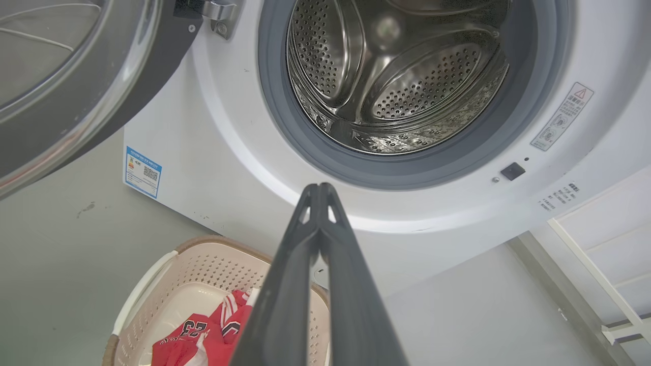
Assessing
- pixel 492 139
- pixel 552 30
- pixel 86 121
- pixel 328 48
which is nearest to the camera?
pixel 86 121

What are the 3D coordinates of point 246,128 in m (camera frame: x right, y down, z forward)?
(-0.116, -0.072, 0.377)

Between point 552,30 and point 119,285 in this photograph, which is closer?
point 552,30

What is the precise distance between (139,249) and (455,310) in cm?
92.6

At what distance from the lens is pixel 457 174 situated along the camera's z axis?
1.154ft

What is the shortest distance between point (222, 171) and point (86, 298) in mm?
291

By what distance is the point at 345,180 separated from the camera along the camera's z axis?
39.5 cm

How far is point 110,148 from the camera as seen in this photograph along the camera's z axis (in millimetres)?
546

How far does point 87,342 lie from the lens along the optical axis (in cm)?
34.8

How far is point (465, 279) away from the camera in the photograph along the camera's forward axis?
98.2cm

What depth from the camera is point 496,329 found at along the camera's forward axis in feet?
2.902

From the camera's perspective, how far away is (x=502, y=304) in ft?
3.298

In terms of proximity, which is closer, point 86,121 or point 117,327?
point 86,121

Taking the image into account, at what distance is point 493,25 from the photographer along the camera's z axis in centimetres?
52.7

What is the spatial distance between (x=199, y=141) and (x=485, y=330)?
1.068 meters

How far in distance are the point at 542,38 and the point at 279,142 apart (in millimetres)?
329

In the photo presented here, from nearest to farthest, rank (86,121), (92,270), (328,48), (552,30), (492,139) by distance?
(86,121) → (552,30) → (492,139) → (92,270) → (328,48)

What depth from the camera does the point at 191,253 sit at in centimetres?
39.2

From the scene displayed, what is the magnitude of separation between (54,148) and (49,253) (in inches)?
15.23

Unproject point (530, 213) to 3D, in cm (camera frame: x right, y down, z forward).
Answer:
(29.0, 5.1, 34.6)

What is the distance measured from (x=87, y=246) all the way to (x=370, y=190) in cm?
49.7

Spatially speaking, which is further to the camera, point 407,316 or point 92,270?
point 407,316

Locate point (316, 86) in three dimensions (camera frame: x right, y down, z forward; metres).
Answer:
(-0.021, -0.250, 0.693)
